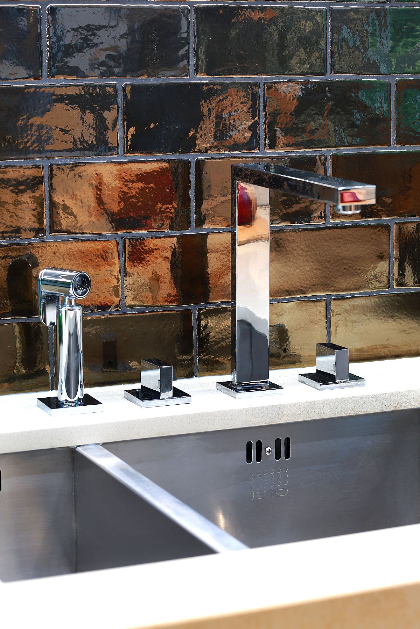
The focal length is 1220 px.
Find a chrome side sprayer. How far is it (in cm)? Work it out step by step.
Pixel: (67, 336)
Edges: (60, 268), (73, 411)
Span in pixels = √((73 - 60)² + (411 - 268)²) = 144 px
Physical span ≈ 16.2 cm
Distance = focal length × physical span / span in pixels = 1220 × 16.2 / 144 = 137.2 cm
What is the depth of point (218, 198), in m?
1.531
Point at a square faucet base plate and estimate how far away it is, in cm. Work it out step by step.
Pixel: (154, 397)
Edges: (124, 396), (190, 399)
Span in pixels = √((190 - 124)² + (399 - 396)²) = 66 px
Physical span ≈ 7.6 cm
Distance = focal length × physical span / span in pixels = 1220 × 7.6 / 66 = 140.5 cm
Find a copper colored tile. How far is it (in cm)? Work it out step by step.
Pixel: (119, 196)
Edges: (50, 200), (188, 194)
Span in pixels = √((188 - 50)² + (200 - 194)²) = 138 px
Physical span ≈ 16.8 cm
Distance = focal length × physical span / span in pixels = 1220 × 16.8 / 138 = 148.5 cm
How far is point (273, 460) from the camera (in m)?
1.432
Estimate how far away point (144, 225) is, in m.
1.499
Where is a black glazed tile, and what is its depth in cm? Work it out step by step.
Pixel: (118, 40)
Edges: (50, 40), (187, 41)
Span in pixels = √((187 - 50)² + (41 - 40)²) = 137 px
Physical span ≈ 16.4 cm
Distance = focal length × physical span / span in pixels = 1220 × 16.4 / 137 = 146.0 cm
